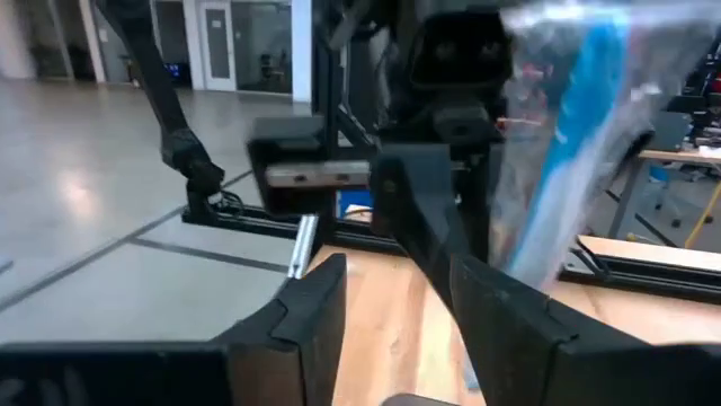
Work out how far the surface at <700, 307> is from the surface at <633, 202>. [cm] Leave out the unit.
216.9
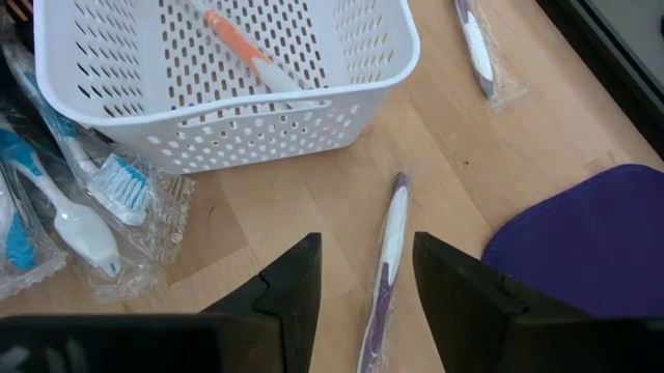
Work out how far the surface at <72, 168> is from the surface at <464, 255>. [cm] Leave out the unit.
14.7
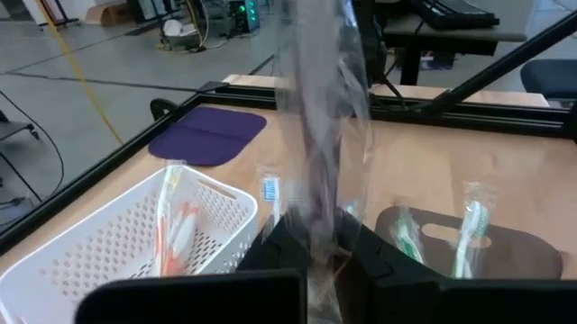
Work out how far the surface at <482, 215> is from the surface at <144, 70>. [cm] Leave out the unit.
409.1
